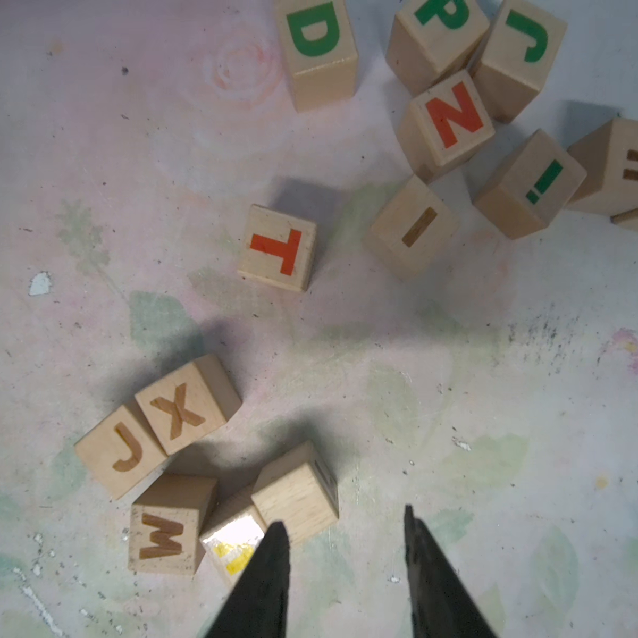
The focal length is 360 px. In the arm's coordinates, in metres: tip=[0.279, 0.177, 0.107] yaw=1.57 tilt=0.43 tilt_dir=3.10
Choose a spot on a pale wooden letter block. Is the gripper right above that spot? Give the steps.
Pale wooden letter block: pixel (413, 229)
Spot straight below the gripper: (341, 421)
Error right in the image ~ 0.030 m
Error up in the image ~ 0.088 m
Image right, in the arm's axes = (cos(yaw), sin(yaw)) = (cos(1.57), sin(1.57)) = (0.001, 1.000)
Image up, in the arm's axes = (-sin(yaw), cos(yaw)) = (-1.000, 0.001)
Move = error right * image right + error up * image up = 0.030 * (0.001, 1.000) + 0.088 * (-1.000, 0.001) = (-0.088, 0.030) m
Target = tip + move = (0.279, 0.177) + (-0.088, 0.030) = (0.191, 0.207) m
Distance to move = sqrt((-0.088)**2 + 0.030**2) = 0.093 m
Lined up (within 0.02 m)? 0.093 >= 0.02, so no
